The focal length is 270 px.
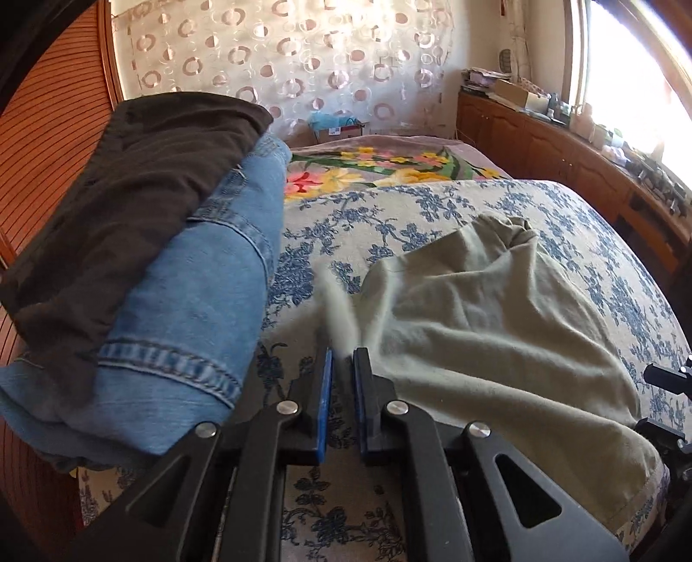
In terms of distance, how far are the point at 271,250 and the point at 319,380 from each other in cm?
7.6

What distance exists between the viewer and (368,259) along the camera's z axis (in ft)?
0.712

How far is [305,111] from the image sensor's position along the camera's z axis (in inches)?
60.80

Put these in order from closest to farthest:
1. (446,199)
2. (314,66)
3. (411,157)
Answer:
(446,199) < (411,157) < (314,66)

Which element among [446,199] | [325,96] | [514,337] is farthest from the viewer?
[325,96]

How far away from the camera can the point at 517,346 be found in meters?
0.137

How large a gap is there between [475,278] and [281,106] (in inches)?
73.45

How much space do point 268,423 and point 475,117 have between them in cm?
218.7

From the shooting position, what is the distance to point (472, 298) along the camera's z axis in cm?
16.5

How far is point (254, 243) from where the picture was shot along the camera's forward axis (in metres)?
0.121

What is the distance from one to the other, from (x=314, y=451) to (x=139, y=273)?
0.277ft

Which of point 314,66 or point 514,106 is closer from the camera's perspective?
point 514,106

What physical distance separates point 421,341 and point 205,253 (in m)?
0.125

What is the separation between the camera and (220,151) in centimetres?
12.6

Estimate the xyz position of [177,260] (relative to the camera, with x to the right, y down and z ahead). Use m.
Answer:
(-0.065, -0.010, 0.088)

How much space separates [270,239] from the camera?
5.41 inches

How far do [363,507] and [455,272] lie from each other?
164 mm

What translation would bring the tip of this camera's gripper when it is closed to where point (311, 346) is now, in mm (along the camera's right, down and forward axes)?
(-21, 4, 36)

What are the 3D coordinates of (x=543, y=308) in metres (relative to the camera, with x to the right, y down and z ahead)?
(0.137, 0.015, 0.145)

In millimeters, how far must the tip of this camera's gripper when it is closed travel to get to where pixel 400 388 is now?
37

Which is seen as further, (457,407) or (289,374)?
(289,374)

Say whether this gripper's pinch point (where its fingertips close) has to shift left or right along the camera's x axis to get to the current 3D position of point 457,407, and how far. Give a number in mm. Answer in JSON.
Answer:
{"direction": "right", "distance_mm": 61}

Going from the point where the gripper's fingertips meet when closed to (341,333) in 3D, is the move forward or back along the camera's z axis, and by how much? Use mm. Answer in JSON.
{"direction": "forward", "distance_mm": 26}

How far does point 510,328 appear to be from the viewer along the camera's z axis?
14.9 cm

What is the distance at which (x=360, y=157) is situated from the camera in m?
1.021

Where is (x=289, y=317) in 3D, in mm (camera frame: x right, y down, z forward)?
(-39, 22, 183)

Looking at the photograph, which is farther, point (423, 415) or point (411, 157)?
point (411, 157)
